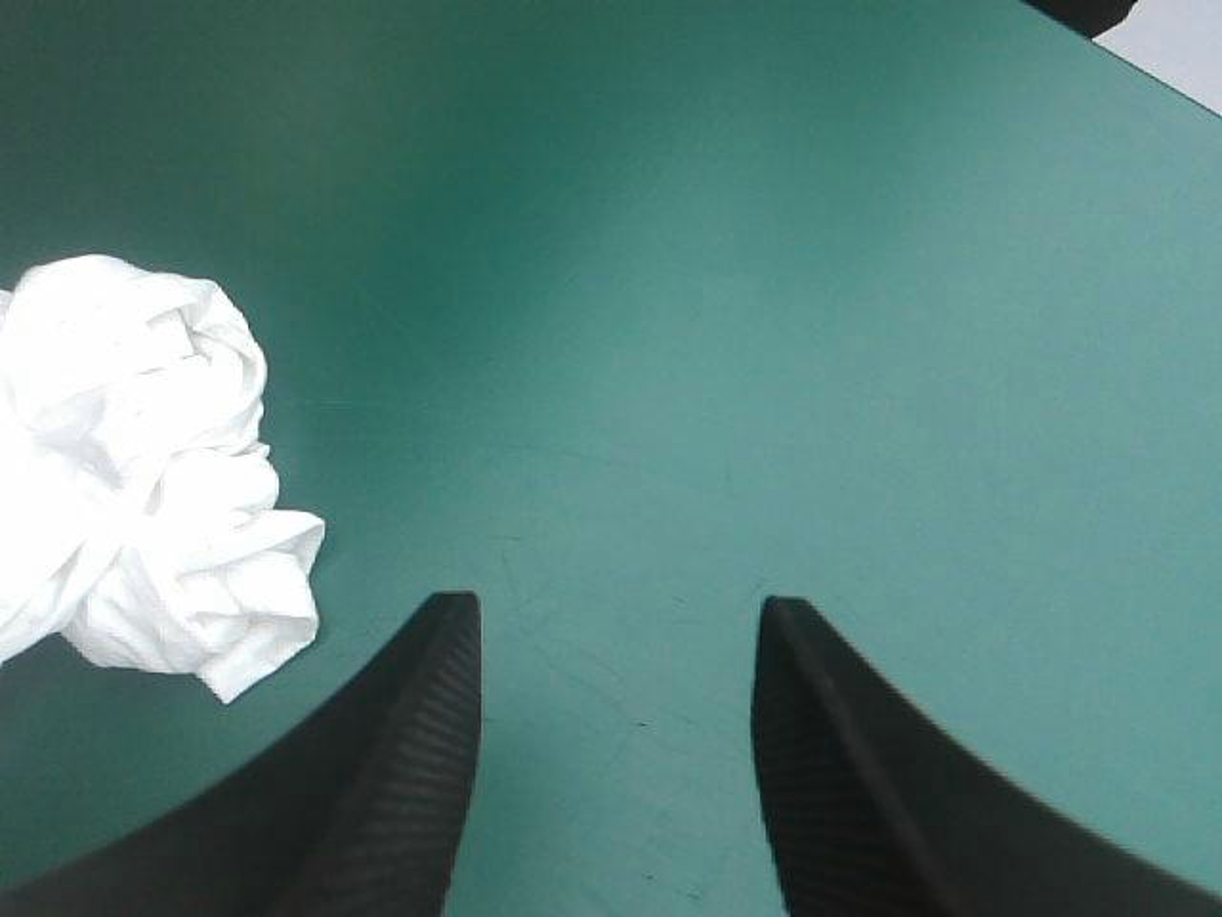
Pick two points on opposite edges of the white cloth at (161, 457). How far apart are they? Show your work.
True size ≈ 17.6 cm
Edge pixels: (161, 274), (161, 671)
Apparent size = 671 - 274 = 397 px
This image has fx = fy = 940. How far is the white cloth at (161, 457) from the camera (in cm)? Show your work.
Distance from the camera = focal length * true size / apparent size = 940 * 17.6 / 397 = 41.7 cm
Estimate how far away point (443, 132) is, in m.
0.492
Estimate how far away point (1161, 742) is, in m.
0.435
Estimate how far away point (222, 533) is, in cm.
40.1
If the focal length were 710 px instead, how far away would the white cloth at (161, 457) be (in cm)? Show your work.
Distance from the camera = focal length * true size / apparent size = 710 * 17.6 / 397 = 31.5 cm
